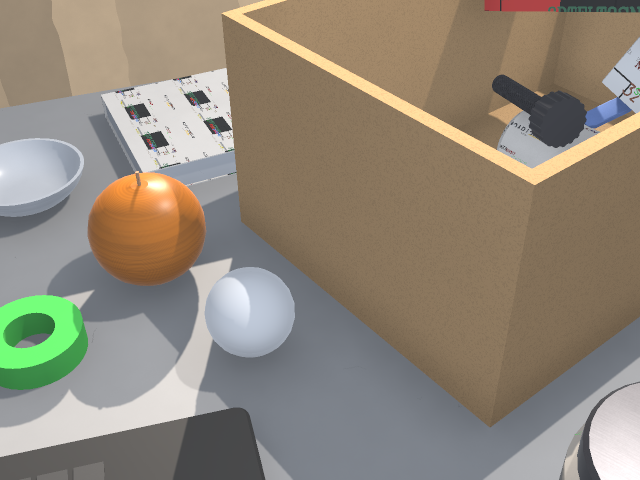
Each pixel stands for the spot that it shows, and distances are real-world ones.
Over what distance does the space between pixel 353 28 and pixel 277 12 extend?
0.243ft

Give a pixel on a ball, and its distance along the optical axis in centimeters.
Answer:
(249, 312), 47.0 centimeters

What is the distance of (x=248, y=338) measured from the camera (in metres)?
0.473

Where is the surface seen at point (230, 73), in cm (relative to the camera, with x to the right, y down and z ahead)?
(-6.1, -11.4, 54.0)

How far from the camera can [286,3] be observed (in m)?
0.534

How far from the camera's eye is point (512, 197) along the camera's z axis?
14.53 inches

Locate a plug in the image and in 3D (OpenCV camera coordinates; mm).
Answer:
(606, 113), at (224, -99, 617)

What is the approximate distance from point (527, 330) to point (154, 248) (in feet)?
0.795

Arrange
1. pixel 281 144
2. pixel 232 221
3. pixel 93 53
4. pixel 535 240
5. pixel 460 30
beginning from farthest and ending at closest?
1. pixel 93 53
2. pixel 460 30
3. pixel 232 221
4. pixel 281 144
5. pixel 535 240

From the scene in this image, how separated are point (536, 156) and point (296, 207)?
7.61 inches

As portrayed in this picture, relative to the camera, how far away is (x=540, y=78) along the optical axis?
2.535 ft

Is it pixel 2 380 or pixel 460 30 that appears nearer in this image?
pixel 2 380

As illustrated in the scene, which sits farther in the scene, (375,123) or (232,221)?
(232,221)

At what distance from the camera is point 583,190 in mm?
388

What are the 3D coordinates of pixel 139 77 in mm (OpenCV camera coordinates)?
(-227, -204, 991)

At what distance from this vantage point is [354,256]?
50.5cm

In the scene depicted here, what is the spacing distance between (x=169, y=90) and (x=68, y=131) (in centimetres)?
10.1

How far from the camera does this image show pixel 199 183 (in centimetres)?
66.4

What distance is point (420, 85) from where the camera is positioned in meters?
0.664
